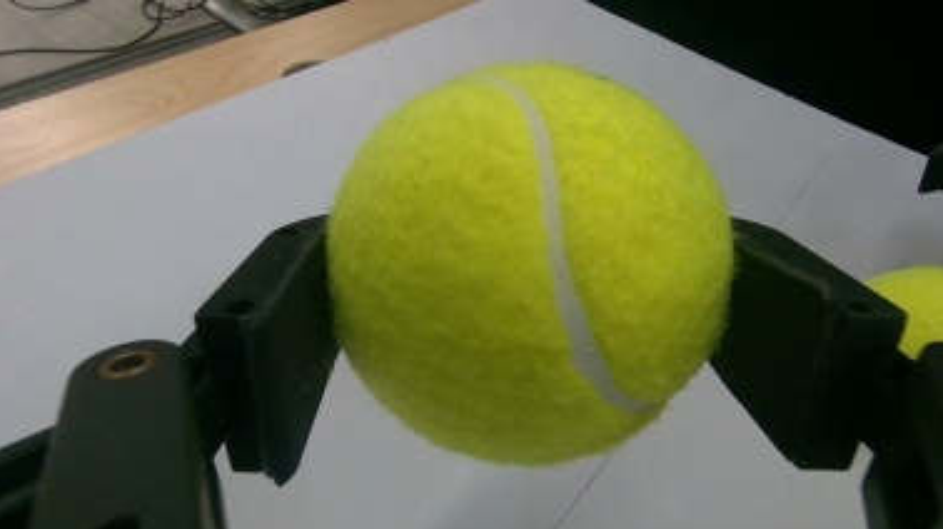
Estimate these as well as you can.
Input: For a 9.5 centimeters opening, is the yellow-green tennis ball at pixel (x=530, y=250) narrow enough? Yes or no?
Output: Yes
